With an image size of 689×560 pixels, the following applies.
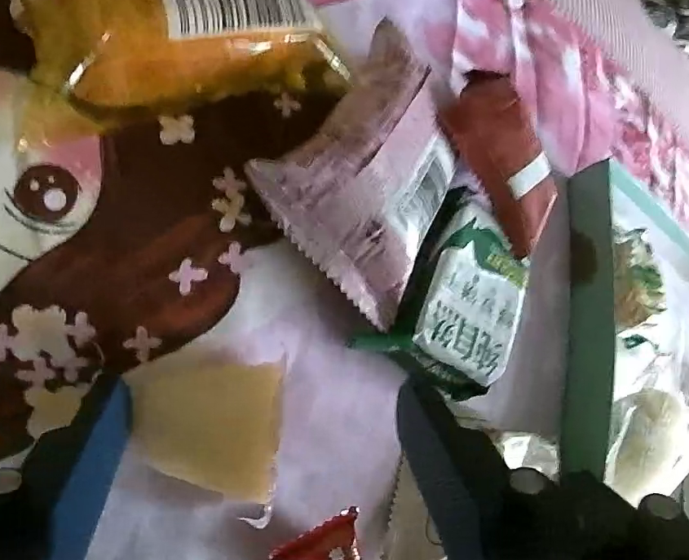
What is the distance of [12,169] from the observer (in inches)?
4.60

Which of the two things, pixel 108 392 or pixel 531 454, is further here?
pixel 531 454

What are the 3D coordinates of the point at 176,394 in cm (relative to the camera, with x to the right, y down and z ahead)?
(-4.0, 2.8, 11.5)

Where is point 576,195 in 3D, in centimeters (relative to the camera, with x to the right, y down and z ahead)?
(12.6, -4.3, 24.8)

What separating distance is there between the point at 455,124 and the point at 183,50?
0.092m

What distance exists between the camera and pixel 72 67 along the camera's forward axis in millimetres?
108

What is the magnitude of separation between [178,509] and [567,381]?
17.8cm

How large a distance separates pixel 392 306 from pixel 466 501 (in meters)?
0.083

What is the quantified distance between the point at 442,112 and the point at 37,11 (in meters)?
0.134

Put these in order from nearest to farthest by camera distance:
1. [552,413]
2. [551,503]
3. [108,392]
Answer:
[551,503], [108,392], [552,413]

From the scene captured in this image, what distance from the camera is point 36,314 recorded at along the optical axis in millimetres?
114

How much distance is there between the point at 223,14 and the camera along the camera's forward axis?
115mm

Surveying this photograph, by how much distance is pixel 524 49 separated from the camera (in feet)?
0.882

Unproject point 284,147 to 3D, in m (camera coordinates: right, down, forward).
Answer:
(-0.020, -0.045, 0.165)

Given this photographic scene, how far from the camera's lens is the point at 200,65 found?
12.4 centimetres

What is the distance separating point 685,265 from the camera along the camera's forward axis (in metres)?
0.310

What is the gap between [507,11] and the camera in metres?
0.277

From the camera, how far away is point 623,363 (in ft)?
0.713

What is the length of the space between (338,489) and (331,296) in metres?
0.062

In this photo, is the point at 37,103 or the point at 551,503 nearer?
the point at 551,503

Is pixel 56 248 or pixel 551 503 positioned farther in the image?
pixel 56 248

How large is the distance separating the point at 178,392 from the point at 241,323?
3.4 centimetres

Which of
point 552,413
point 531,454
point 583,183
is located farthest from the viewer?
point 583,183
